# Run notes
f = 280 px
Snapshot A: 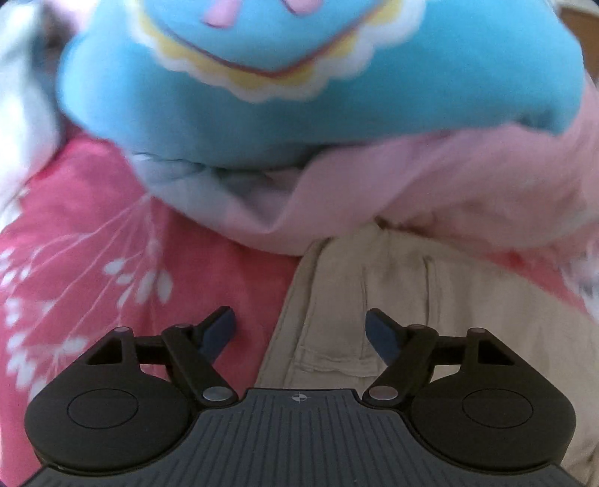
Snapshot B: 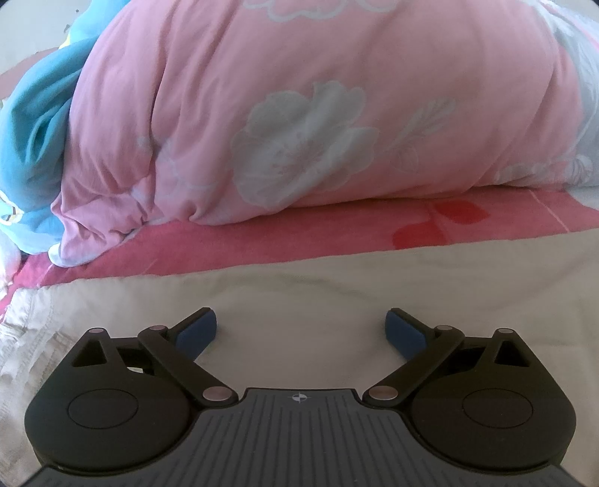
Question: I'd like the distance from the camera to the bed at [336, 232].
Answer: 233 millimeters

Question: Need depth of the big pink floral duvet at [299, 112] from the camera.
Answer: 156 millimeters

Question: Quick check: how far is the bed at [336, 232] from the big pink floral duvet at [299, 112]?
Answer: 108 millimeters

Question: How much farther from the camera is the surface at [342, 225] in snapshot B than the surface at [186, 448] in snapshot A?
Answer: 197 millimeters

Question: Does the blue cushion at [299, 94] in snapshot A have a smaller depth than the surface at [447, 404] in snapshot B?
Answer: no

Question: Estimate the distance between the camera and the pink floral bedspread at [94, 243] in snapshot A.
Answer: 146 millimeters

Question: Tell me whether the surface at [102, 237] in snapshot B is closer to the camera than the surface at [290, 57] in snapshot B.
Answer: no

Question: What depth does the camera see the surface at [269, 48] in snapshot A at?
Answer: 77 millimeters

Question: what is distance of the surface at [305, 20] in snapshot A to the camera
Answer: 65 millimeters

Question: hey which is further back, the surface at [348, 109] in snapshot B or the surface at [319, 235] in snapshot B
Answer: the surface at [319, 235] in snapshot B

